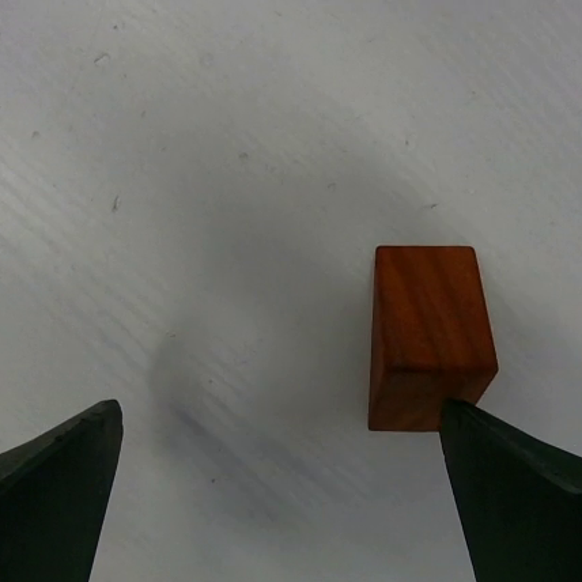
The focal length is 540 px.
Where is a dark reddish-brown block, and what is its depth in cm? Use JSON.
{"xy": [429, 333], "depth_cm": 13.9}
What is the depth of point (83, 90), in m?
0.154
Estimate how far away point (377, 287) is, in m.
0.150
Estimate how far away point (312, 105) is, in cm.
15.3
